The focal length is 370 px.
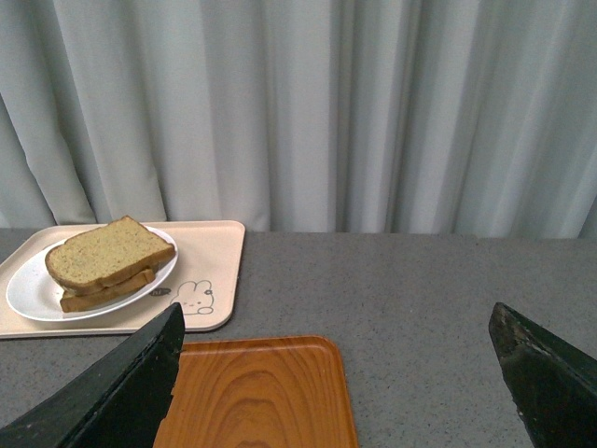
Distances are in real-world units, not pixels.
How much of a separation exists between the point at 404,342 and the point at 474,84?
1.348ft

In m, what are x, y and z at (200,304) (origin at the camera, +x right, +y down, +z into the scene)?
(-0.137, 0.106, 0.516)

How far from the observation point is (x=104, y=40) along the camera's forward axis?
0.515 meters

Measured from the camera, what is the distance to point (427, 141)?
2.056 ft

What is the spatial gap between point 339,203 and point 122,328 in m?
0.408

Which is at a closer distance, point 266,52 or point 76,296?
point 76,296

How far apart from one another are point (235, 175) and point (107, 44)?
262mm

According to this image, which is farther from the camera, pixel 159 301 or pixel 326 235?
pixel 326 235

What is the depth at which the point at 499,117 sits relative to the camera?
1.993ft

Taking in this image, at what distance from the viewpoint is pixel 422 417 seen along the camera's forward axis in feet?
1.228

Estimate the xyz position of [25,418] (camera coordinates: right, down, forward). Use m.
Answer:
(-0.046, 0.032, 0.063)

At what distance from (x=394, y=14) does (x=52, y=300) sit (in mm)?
632

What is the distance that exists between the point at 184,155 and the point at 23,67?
0.250 metres

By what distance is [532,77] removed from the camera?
1.820 ft

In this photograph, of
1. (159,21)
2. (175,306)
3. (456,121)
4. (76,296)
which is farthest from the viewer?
(456,121)

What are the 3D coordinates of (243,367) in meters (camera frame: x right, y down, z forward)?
(-0.063, 0.159, 0.426)

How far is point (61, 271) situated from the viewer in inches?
18.95

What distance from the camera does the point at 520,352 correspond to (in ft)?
0.282

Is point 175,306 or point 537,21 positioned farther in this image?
point 537,21

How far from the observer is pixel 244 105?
579mm

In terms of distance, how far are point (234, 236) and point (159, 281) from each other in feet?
0.621

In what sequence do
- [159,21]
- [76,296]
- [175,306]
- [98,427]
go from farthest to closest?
[159,21]
[76,296]
[175,306]
[98,427]

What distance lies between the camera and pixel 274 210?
69.6 cm
